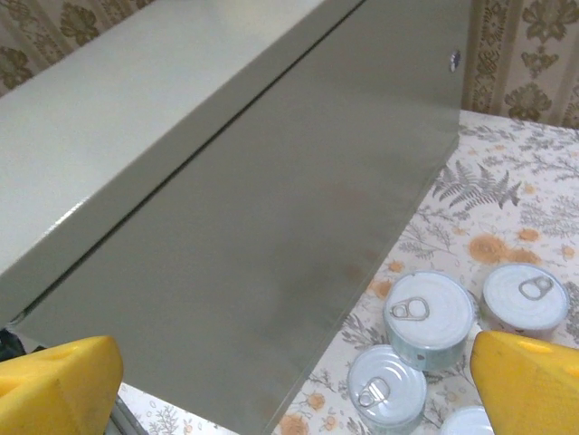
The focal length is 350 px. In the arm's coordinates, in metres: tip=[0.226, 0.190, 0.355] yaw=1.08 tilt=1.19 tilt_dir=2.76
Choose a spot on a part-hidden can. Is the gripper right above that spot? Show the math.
Part-hidden can: at (386, 389)
Where the gripper would land: (296, 352)
Error right in the picture: about 0.015 m
Error up in the picture: about 0.067 m (measured in the arm's xy plane; from this camera angle, the point appears below the landing spot)
Picture right, in the arm's axes = (cos(yaw), sin(yaw)) = (cos(1.08), sin(1.08)) = (0.471, 0.882)
Picture up, in the arm's axes = (-sin(yaw), cos(yaw)) = (-0.882, 0.471)
Move = error right * picture right + error up * picture up = 0.015 * (0.471, 0.882) + 0.067 * (-0.882, 0.471) = (-0.052, 0.045) m
Target = tip + move = (0.226, 0.190) + (-0.052, 0.045) = (0.174, 0.235) m
Distance to move = sqrt((-0.052)^2 + 0.045^2) = 0.069 m
Lined up (within 0.02 m)? 0.069 >= 0.02, so no
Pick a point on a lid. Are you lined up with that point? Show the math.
Lid: at (526, 296)
Where the gripper would land: (296, 352)
Error right in the picture: about 0.168 m
Error up in the picture: about 0.140 m
Picture right, in the arm's axes = (cos(yaw), sin(yaw)) = (cos(1.08), sin(1.08)) = (0.471, 0.882)
Picture up, in the arm's axes = (-sin(yaw), cos(yaw)) = (-0.882, 0.471)
Move = error right * picture right + error up * picture up = 0.168 * (0.471, 0.882) + 0.140 * (-0.882, 0.471) = (-0.044, 0.214) m
Target = tip + move = (0.226, 0.190) + (-0.044, 0.214) = (0.182, 0.404) m
Distance to move = sqrt((-0.044)^2 + 0.214^2) = 0.218 m
Lined up (within 0.02 m)? 0.218 >= 0.02, so no
